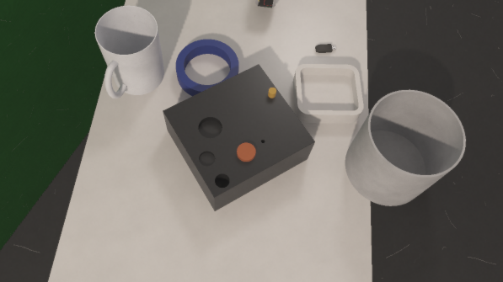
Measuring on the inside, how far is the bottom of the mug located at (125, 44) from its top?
Roughly 10.9 centimeters.
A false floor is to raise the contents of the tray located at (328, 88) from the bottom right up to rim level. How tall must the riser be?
Roughly 2.1 centimeters.
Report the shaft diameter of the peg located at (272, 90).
Roughly 1.1 centimeters.
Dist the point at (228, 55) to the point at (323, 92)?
Roughly 16.5 centimeters.
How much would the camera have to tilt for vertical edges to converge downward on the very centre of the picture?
Roughly 25 degrees.
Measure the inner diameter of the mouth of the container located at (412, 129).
Roughly 11.8 centimeters.
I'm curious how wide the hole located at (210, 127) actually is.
Roughly 3.3 centimeters.
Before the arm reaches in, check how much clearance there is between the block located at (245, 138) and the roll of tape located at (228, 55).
Roughly 1.1 centimeters.
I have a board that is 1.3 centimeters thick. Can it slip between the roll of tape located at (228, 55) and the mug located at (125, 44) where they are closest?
Yes.
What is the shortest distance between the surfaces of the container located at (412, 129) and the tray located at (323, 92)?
Roughly 2.4 centimeters.
